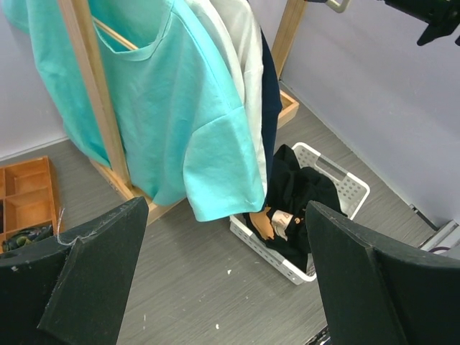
gripper has to go left to reach the teal t-shirt at column 182, row 120? Format: JSON -> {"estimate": true}
To get my fingers lined up with the white t-shirt at column 235, row 12, which way and how far do I move sideways, in centimetres? Format: JSON Use signs: + is left. -> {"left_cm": -0.7}
How far does the arm still need to advance before the fingertips are even with the white t-shirt at column 235, row 12, in centimetres? Format: JSON -> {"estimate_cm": 25.1}
